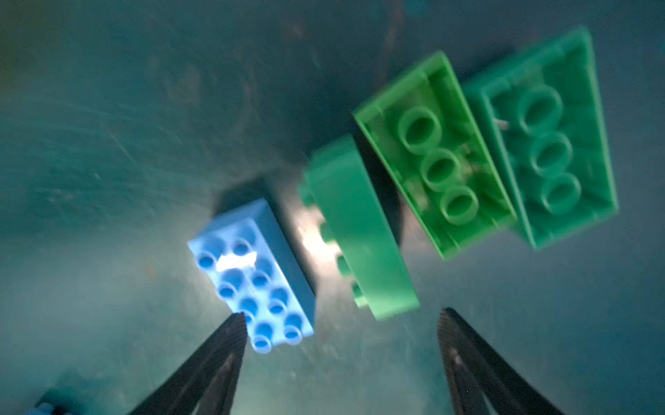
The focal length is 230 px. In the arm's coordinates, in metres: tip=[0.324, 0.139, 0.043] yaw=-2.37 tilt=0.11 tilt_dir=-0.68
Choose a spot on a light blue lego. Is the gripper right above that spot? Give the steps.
Light blue lego: pixel (241, 251)
Spot straight below the gripper: (331, 273)
Error right in the image ≈ -0.037 m
Error up in the image ≈ 0.026 m
Image right, in the arm's axes = (cos(yaw), sin(yaw)) = (cos(-2.37), sin(-2.37)) = (-0.717, -0.697)
Image up, in the arm's axes = (-sin(yaw), cos(yaw)) = (0.697, -0.717)
Move = error right × image right + error up × image up = -0.037 × (-0.717, -0.697) + 0.026 × (0.697, -0.717) = (0.045, 0.007) m
New position = tip + move = (0.324, 0.139) + (0.045, 0.007) = (0.369, 0.146) m
Distance to move = √(0.045² + 0.007²) = 0.046 m
Lined up (within 0.02 m)? 0.046 ≥ 0.02, so no
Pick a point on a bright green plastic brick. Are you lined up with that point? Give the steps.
Bright green plastic brick: pixel (534, 98)
Spot straight below the gripper: (331, 273)
Error right in the image ≈ 0.066 m
Error up in the image ≈ 0.081 m
Image right, in the arm's axes = (cos(yaw), sin(yaw)) = (cos(-2.37), sin(-2.37)) = (-0.717, -0.697)
Image up, in the arm's axes = (-sin(yaw), cos(yaw)) = (0.697, -0.717)
Move = error right × image right + error up × image up = 0.066 × (-0.717, -0.697) + 0.081 × (0.697, -0.717) = (0.009, -0.104) m
New position = tip + move = (0.324, 0.139) + (0.009, -0.104) = (0.333, 0.035) m
Distance to move = √(0.009² + (-0.104)²) = 0.104 m
Lined up (within 0.02 m)? 0.104 ≥ 0.02, so no
